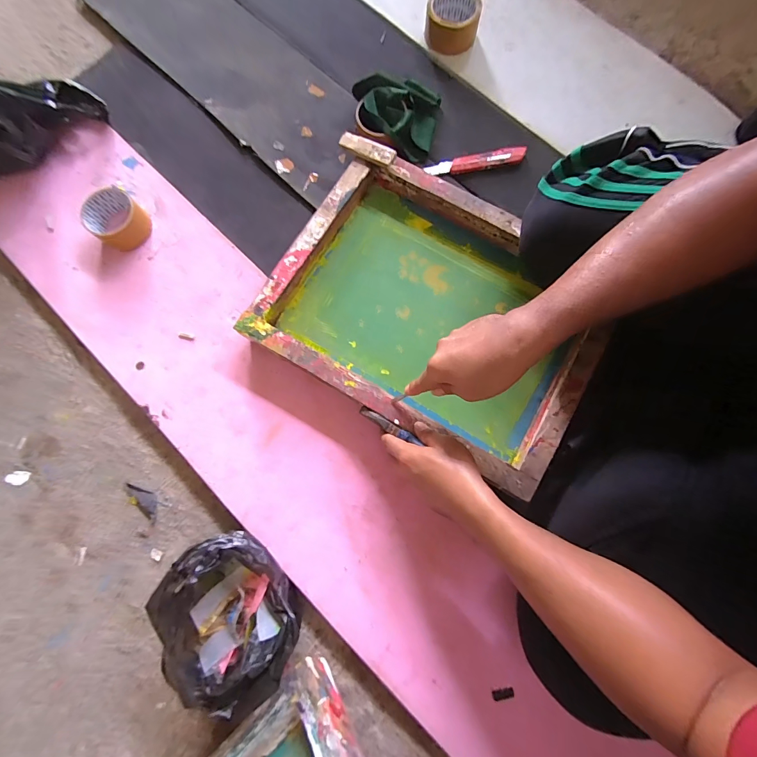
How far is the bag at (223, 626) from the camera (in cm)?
44.2
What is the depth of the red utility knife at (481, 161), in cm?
61.3
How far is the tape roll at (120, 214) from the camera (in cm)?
58.3
